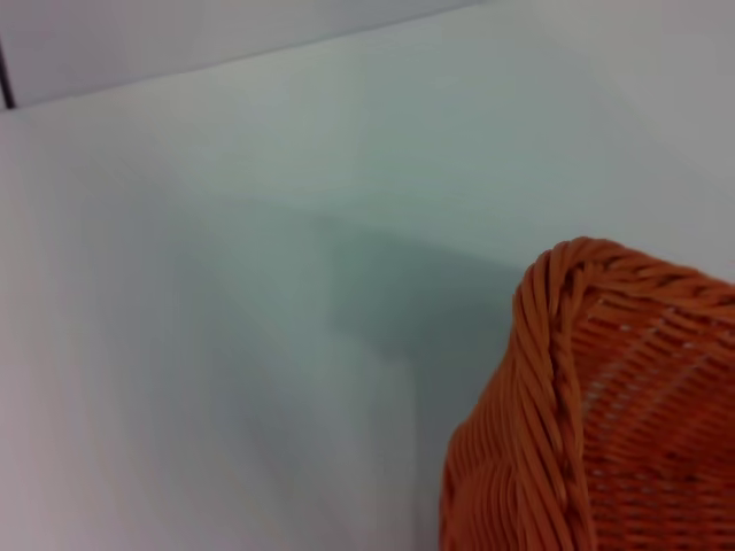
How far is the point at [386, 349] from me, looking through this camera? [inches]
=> That's 12.5 in.
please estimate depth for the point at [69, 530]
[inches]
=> 10.1 in or so.
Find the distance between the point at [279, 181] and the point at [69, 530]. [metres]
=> Just about 0.177 m.
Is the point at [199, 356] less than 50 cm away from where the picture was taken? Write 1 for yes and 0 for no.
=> 1
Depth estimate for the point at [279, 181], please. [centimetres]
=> I'd say 34.3 cm.
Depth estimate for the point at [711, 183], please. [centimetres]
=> I'd say 41.4 cm.
